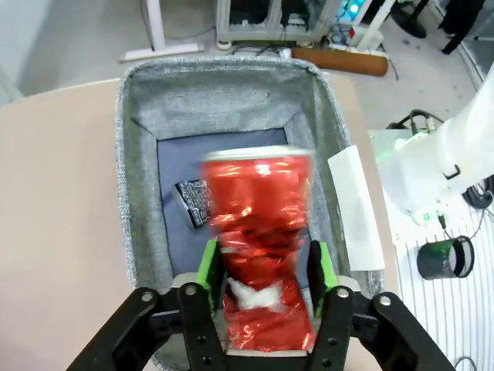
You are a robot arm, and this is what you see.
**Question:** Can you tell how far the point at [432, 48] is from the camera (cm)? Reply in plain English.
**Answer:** The point at [432, 48] has a depth from the camera of 156.0 cm.

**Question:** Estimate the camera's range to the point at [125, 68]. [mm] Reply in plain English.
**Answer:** Seen from the camera, the point at [125, 68] lies at a depth of 1334 mm.

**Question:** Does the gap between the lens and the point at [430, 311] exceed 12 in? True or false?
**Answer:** True.

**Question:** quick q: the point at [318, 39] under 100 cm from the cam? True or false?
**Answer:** False.

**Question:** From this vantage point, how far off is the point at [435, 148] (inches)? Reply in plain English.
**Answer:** Relative to the camera, the point at [435, 148] sits at a depth of 14.9 in.

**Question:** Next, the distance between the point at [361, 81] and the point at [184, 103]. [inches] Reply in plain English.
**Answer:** The distance from the point at [361, 81] to the point at [184, 103] is 52.0 in.

